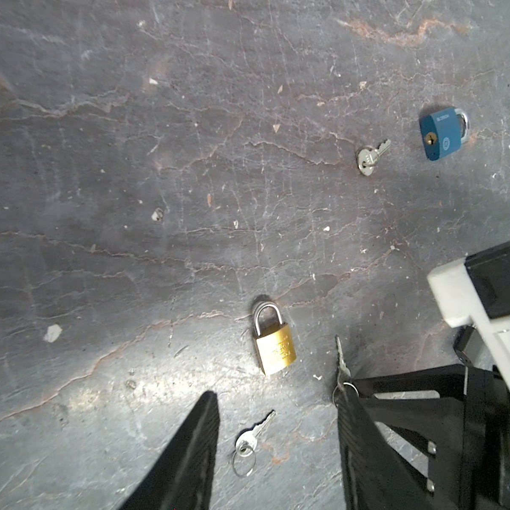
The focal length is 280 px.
Is the straight-line distance from the robot's fingertips to the small silver key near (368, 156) more than 0.08 metres? -> yes
If the gripper travels 0.047 metres the way it's pointing, do its fingertips stop short of the point level with the brass padlock near (275, 341)? -> yes
The spot occupied by the small silver key near (368, 156) is where the blue padlock near (445, 126) needs to end up; what move in the camera's left/right, up/down and forward/back directions gets it there? [meters] Round it. -> left by 0.08 metres, down by 0.03 metres, back by 0.02 metres
